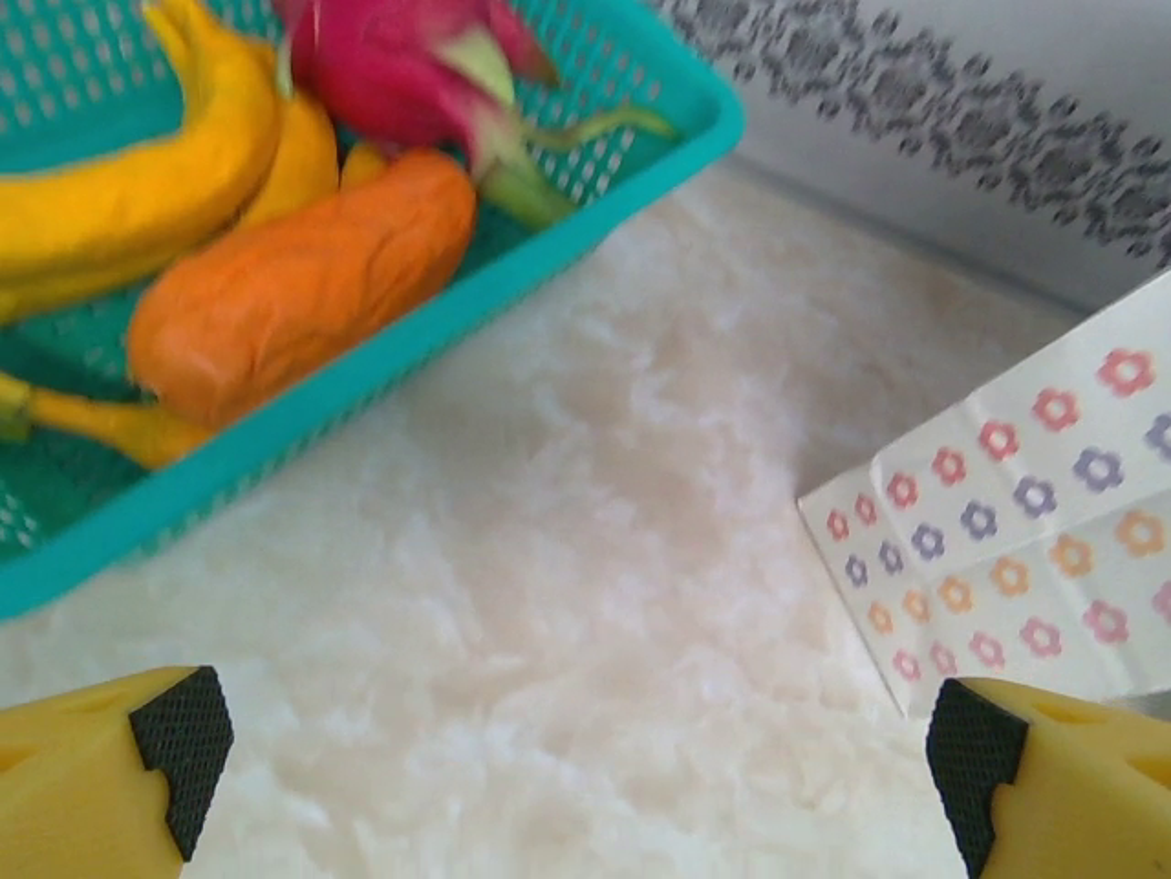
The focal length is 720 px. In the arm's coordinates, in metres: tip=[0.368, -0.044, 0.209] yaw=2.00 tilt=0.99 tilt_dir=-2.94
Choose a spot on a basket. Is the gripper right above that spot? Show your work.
Basket: pixel (546, 270)
Where the gripper would land: (405, 787)
Error right in the image ≈ 0.019 m
Error up in the image ≈ 0.159 m
Image right, in the arm's axes = (cos(yaw), sin(yaw)) = (cos(2.00), sin(2.00)) = (-0.416, 0.909)
Image up, in the arm's axes = (-sin(yaw), cos(yaw)) = (-0.909, -0.416)
Move = error right × image right + error up × image up = 0.019 × (-0.416, 0.909) + 0.159 × (-0.909, -0.416) = (-0.152, -0.049) m
Goal = tip + move = (0.368, -0.044) + (-0.152, -0.049) = (0.216, -0.093) m
Distance to move = √((-0.152)² + (-0.049)²) = 0.160 m
Lined up (within 0.02 m)? 0.160 ≥ 0.02, so no
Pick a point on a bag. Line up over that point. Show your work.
Bag: pixel (1025, 531)
Where the gripper would land: (405, 787)
Error right in the image ≈ 0.195 m
Error up in the image ≈ 0.080 m
Image right, in the arm's axes = (cos(yaw), sin(yaw)) = (cos(2.00), sin(2.00)) = (-0.416, 0.909)
Image up, in the arm's axes = (-sin(yaw), cos(yaw)) = (-0.909, -0.416)
Move = error right × image right + error up × image up = 0.195 × (-0.416, 0.909) + 0.080 × (-0.909, -0.416) = (-0.154, 0.144) m
Goal = tip + move = (0.368, -0.044) + (-0.154, 0.144) = (0.214, 0.100) m
Distance to move = √((-0.154)² + 0.144²) = 0.211 m
Lined up before the move (within 0.02 m)? 0.211 ≥ 0.02, so no
